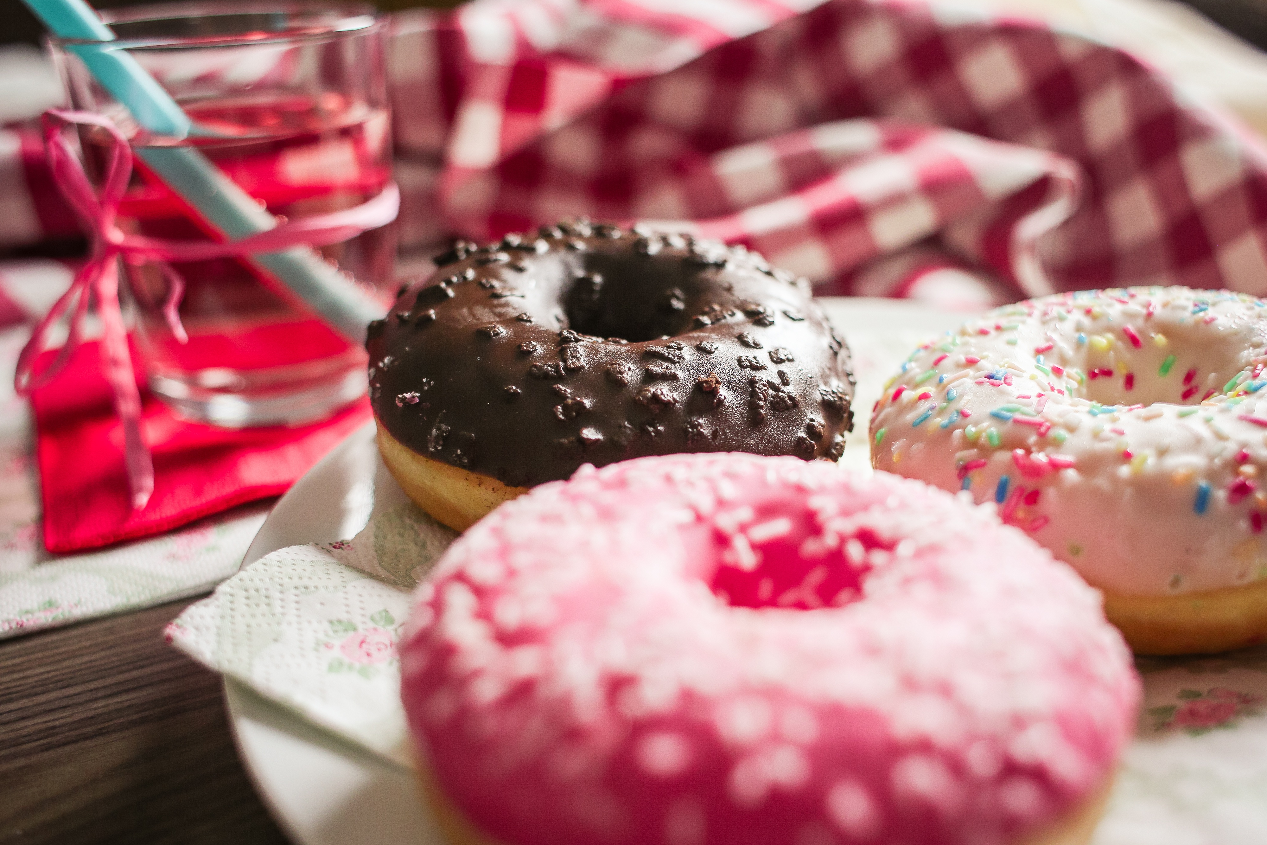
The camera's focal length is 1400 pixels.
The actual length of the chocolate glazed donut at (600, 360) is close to 86 mm.
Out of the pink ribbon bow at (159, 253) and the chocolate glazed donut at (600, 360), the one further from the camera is the pink ribbon bow.
